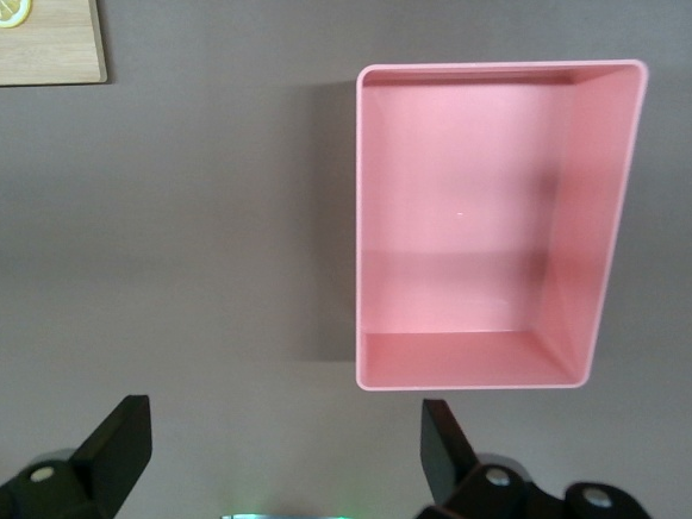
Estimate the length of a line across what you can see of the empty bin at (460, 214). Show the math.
True span: about 25.7 cm
Opposite edges: (356, 226), (618, 226)
Apparent span = 618 - 356 = 262 px
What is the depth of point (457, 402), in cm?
60.1
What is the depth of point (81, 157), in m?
0.506
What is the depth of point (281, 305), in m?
0.560
